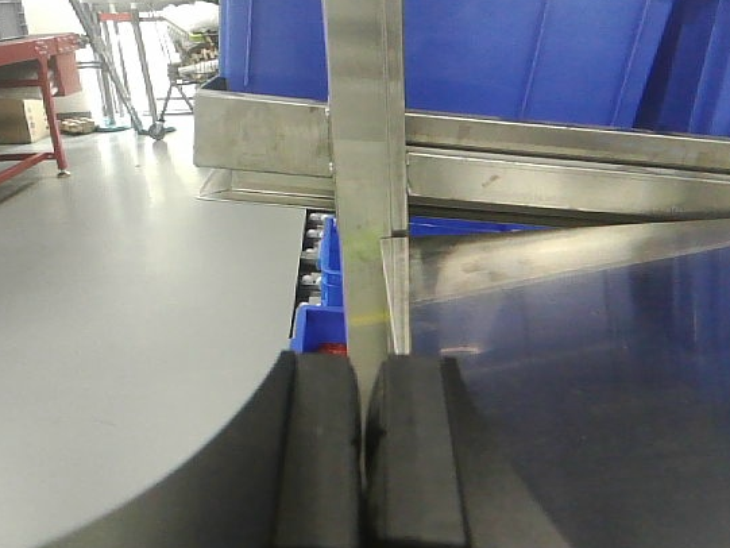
Could you estimate how far the steel rack post @ column 362, row 162 is from the camera? Tell me briefly.
Looks like 57.0 cm.
How far into the scene is pixel column 508, row 517, counting from the camera? Tell me briefly.
It's about 7.7 cm away.
Depth-wise, the tabletop @ column 632, row 406 or pixel column 51, row 280: which comes first? Tell me briefly.
The tabletop @ column 632, row 406 is in front.
